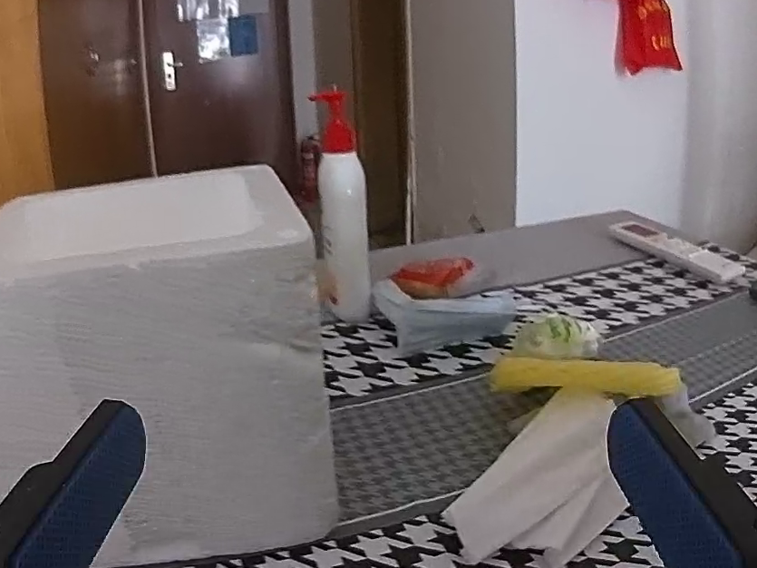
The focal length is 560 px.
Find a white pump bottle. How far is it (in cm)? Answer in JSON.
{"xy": [342, 217], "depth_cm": 46.2}
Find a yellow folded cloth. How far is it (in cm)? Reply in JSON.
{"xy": [585, 377], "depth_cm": 29.5}
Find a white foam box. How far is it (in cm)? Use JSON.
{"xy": [136, 335], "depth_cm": 19.4}
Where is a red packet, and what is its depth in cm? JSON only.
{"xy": [432, 276], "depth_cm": 53.0}
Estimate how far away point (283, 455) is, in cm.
22.8
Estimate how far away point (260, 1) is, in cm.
358.8
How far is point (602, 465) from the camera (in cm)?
26.9
